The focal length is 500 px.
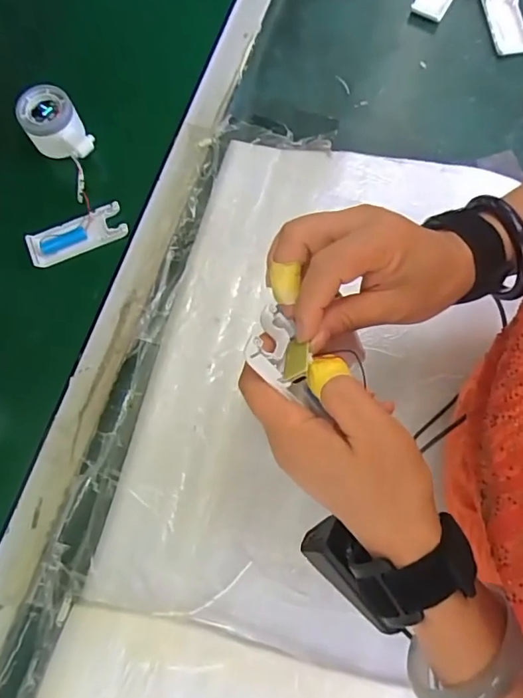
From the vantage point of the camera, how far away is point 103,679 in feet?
1.390

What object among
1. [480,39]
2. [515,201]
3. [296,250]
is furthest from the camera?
[480,39]

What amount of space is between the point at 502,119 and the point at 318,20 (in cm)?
25.2

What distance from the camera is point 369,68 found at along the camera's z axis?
603 mm

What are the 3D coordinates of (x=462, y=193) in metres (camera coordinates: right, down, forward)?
(0.217, -0.168, 0.537)

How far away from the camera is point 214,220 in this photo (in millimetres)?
538

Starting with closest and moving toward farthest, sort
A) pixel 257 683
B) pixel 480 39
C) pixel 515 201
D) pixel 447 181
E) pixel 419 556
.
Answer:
pixel 419 556
pixel 515 201
pixel 257 683
pixel 447 181
pixel 480 39

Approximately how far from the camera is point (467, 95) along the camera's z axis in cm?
58.8

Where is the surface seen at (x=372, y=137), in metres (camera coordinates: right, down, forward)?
(0.130, -0.247, 0.579)

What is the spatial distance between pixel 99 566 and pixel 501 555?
35.7 cm

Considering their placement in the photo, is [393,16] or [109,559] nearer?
[109,559]

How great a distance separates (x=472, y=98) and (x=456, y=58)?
6.0 cm

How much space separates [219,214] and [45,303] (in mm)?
209

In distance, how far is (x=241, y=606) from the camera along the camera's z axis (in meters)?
0.444

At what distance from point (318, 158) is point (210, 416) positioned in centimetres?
30.7

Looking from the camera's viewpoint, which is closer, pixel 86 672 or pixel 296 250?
pixel 296 250

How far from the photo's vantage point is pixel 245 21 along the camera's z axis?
0.606 m

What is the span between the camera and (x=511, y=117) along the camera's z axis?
578 mm

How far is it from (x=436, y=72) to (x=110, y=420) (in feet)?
1.816

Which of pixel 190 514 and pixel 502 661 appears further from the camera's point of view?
pixel 190 514

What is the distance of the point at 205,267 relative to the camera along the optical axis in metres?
0.525

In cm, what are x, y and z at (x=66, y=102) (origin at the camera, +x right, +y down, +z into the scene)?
(-21.3, -26.9, 54.1)

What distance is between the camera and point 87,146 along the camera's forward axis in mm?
547
